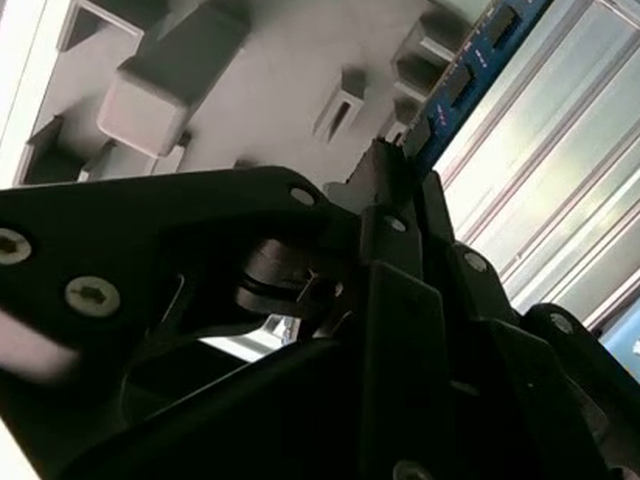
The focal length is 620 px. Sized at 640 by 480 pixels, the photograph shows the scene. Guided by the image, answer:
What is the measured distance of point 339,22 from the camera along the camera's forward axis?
338 millimetres

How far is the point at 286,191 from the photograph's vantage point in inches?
4.53

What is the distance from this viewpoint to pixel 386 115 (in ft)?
1.19

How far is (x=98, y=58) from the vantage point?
14.10 inches

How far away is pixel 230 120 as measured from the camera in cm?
37.3

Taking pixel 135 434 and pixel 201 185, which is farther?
pixel 201 185

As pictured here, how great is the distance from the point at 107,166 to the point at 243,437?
0.36 m

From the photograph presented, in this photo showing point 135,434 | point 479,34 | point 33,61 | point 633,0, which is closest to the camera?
point 135,434

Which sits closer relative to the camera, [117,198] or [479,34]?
[117,198]

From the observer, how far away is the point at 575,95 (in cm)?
35.3

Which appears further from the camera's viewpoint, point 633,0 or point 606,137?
point 606,137

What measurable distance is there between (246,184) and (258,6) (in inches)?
10.03

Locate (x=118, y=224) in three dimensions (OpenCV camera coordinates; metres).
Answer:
(-0.029, -0.002, 0.089)

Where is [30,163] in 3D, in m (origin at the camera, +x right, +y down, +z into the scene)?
(-0.167, -0.044, 0.362)

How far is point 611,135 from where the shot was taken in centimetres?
36.5

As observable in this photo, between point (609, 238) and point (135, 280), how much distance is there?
1.278 ft

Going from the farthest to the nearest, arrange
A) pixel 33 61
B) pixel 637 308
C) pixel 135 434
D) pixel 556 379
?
pixel 637 308, pixel 33 61, pixel 556 379, pixel 135 434

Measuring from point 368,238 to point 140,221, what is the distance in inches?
1.72

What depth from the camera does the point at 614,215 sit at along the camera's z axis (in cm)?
39.4

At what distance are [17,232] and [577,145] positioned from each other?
35.5cm

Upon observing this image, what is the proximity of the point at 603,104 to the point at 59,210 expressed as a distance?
1.134 feet

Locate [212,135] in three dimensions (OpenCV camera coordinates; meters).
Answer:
(-0.066, -0.064, 0.380)

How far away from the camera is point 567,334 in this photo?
11.8 cm
